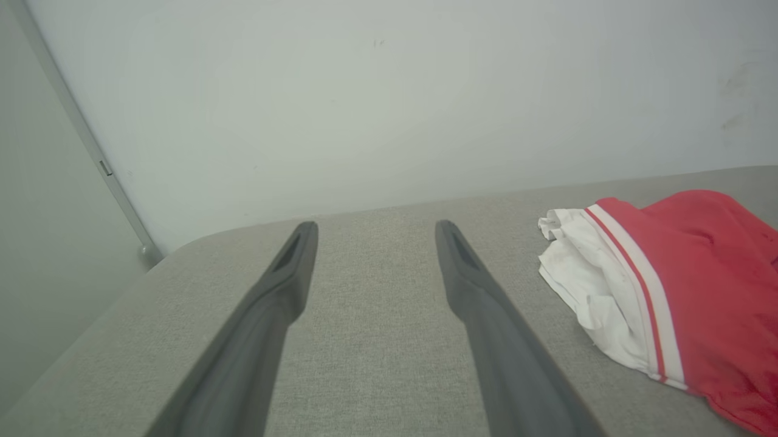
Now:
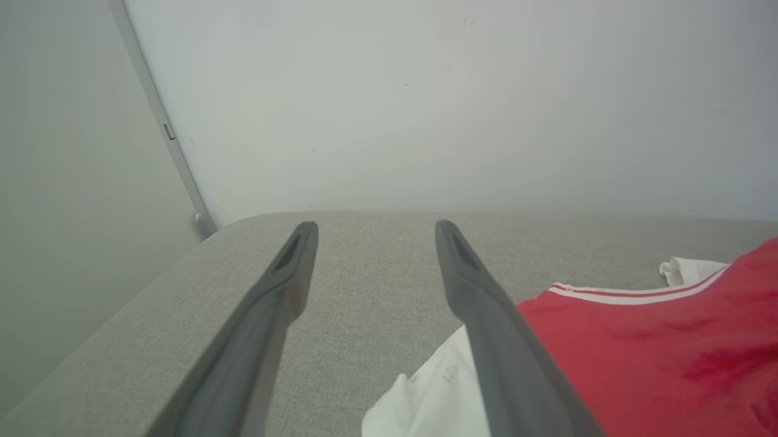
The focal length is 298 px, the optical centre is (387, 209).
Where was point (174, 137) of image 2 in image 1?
[111, 173]
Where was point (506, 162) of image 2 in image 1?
[430, 160]
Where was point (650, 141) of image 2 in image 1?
[541, 129]
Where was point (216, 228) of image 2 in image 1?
[164, 256]
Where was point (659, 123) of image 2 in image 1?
[546, 113]
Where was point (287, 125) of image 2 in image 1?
[226, 149]
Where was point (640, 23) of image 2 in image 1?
[516, 34]
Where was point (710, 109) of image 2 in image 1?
[583, 97]
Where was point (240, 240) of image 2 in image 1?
[191, 258]
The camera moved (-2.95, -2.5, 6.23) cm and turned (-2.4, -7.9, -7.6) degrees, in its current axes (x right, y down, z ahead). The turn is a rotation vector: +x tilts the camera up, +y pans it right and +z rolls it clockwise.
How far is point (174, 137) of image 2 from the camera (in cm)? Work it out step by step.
Same point in image 1: (111, 173)
Lens distortion: too large to triangulate
Depth by eye ≈ 68.1 cm
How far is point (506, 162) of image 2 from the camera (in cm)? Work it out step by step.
Same point in image 1: (430, 160)
Lens distortion: small
Without the rotation = (430, 160) rotated by (2.4, 7.9, 7.6) degrees = (481, 155)
Parallax in x = 481 - 506 = -25 px
Pixels from centre = 481 - 387 = 94 px
Depth = (focal length * move right - pixels from centre * move ahead) / parallax = (298 * (-2.95) - 94 * 6.23) / (-25) = (-879.1 - 585.62) / (-25) = -1464.72 / (-25) = 58.6 cm
